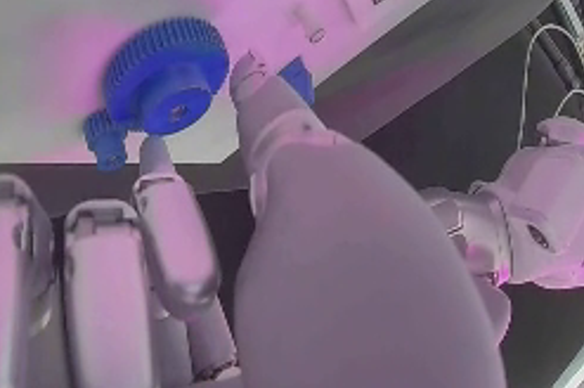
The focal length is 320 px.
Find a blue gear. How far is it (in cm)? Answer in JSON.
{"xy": [169, 72], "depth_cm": 13.0}
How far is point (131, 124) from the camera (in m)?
0.148
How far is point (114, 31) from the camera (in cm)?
11.4
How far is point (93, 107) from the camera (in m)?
0.147
